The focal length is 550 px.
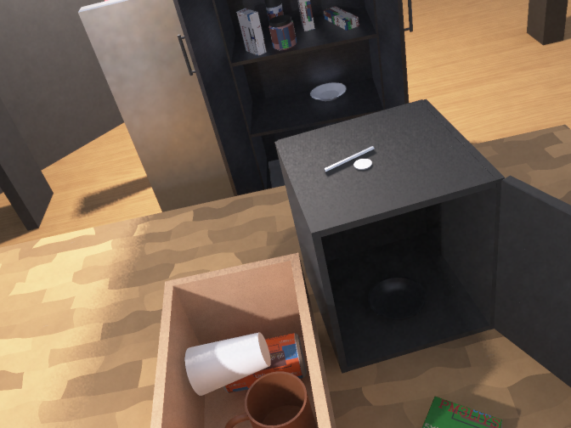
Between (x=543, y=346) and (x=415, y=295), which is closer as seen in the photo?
(x=543, y=346)

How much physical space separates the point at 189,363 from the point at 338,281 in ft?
1.056

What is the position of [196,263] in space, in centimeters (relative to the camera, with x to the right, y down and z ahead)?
(-17.5, 9.8, 108.9)

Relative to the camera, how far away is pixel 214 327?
85.8 centimetres

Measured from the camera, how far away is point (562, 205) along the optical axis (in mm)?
614

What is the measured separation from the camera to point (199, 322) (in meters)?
0.848

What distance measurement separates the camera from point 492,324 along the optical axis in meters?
0.833

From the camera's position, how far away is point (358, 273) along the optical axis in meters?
0.968

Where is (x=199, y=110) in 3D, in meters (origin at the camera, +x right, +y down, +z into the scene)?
(-0.334, -0.399, 2.133)

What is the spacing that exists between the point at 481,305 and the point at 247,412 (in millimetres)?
388

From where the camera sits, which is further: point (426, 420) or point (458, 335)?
point (458, 335)

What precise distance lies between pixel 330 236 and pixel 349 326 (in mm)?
169

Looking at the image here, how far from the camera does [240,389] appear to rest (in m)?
0.808

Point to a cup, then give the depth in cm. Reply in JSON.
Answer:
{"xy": [225, 362], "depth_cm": 73.9}

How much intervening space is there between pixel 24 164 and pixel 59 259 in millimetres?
1574

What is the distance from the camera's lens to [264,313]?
851mm

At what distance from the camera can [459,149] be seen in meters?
0.736
